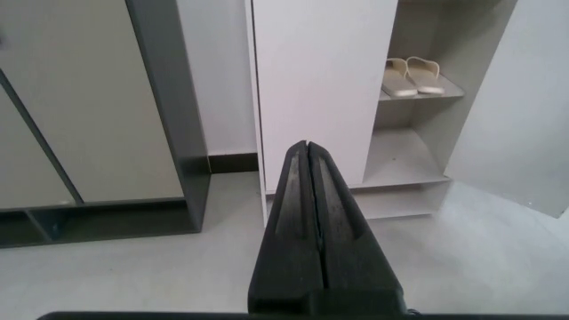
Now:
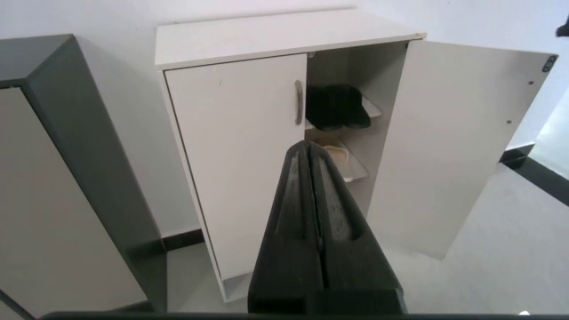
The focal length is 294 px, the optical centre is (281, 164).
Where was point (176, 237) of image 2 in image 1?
[223, 159]
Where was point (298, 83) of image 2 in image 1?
out of view
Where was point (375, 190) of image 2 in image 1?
[474, 104]
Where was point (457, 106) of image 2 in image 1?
out of view
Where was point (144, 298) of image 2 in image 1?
[179, 192]
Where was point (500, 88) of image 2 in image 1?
out of view
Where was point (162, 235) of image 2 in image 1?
[209, 152]
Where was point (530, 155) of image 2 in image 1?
out of view
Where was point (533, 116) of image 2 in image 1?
out of view
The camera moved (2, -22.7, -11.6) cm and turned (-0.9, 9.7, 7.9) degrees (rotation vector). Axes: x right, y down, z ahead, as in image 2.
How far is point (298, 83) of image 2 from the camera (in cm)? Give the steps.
Match in image 1: out of view, so can't triangulate
Depth by eye ≈ 46.7 cm
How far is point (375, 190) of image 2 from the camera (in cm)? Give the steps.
Match in image 1: (474, 104)
Lens distortion: small
Without the rotation = (474, 104) rotated by (0.9, -9.7, -7.9) degrees = (401, 84)
Disparity in y = 84 - 190 = -106 px
Pixels from centre = 84 - 164 = -80 px
Depth = (focal length × move down - pixels from centre × move ahead) / disparity = (294 × (-22.7) - (-80) × (-11.6)) / (-106) = (-6673.8 - 928) / (-106) = -7601.8 / (-106) = 71.7 cm
